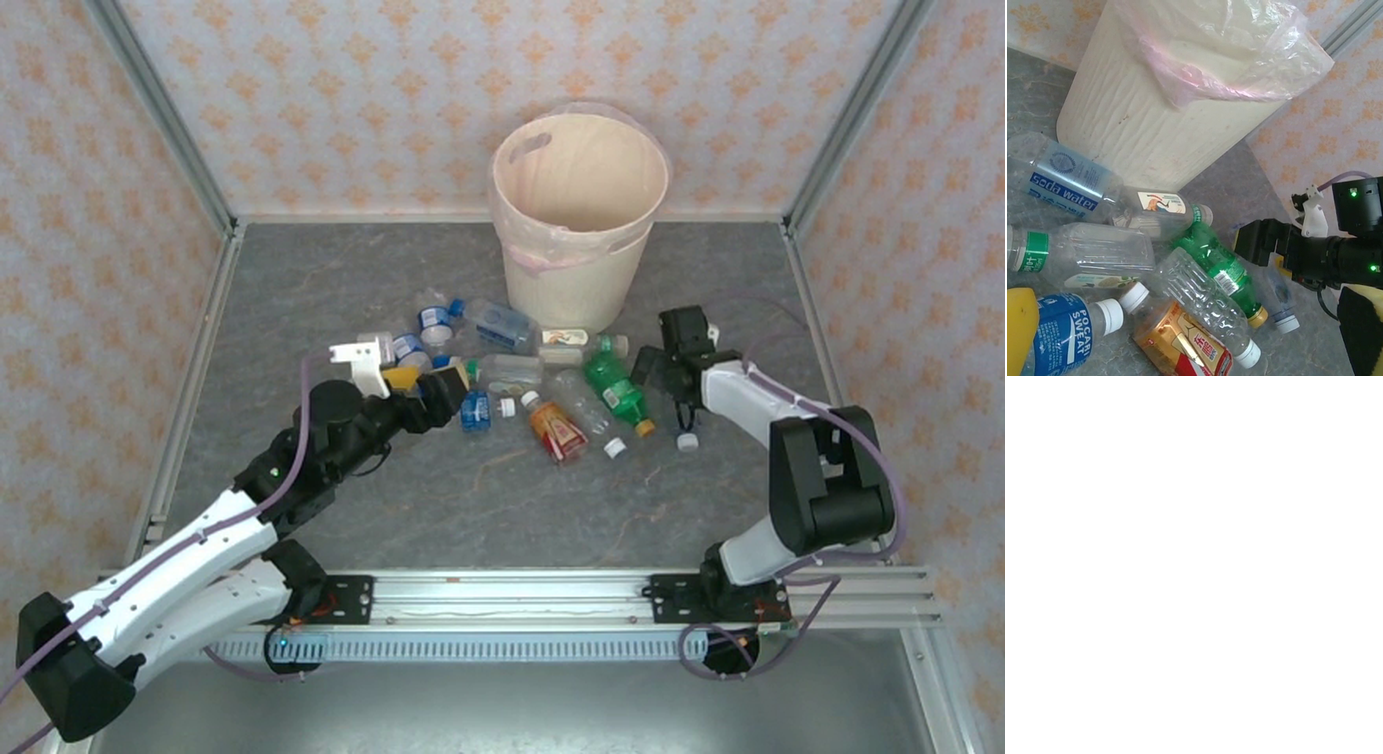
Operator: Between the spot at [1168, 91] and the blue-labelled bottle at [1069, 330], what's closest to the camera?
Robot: the blue-labelled bottle at [1069, 330]
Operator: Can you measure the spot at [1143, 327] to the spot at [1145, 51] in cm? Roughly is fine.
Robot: roughly 27 centimeters
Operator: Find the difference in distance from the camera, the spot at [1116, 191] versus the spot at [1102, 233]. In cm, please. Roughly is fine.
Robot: roughly 5 centimeters
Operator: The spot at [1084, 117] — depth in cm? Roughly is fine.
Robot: roughly 37 centimeters
